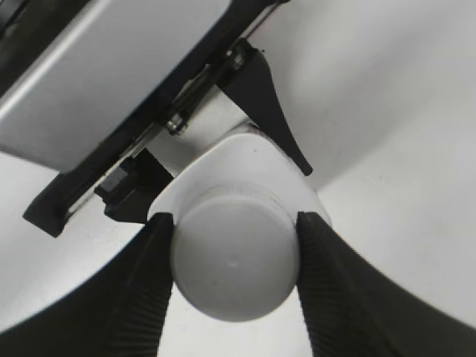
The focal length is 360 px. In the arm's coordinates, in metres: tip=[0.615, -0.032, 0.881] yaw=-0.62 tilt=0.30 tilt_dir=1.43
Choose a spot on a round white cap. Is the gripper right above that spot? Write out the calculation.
Round white cap: at (233, 256)
Spot straight below the gripper: (236, 241)
Error right in the picture ≈ 0.002 m
Error up in the picture ≈ 0.003 m
Picture right, in the arm's axes = (cos(yaw), sin(yaw)) = (cos(-0.62), sin(-0.62)) = (0.814, -0.581)
Picture up, in the arm's axes = (-sin(yaw), cos(yaw)) = (0.581, 0.814)
Move = error right * picture right + error up * picture up = 0.002 * (0.814, -0.581) + 0.003 * (0.581, 0.814) = (0.003, 0.001) m
Goal = tip + move = (0.615, -0.032) + (0.003, 0.001) = (0.618, -0.031) m
Distance to move = sqrt(0.003^2 + 0.001^2) = 0.003 m
Lined up (within 0.02 m)? 0.003 < 0.02, so yes
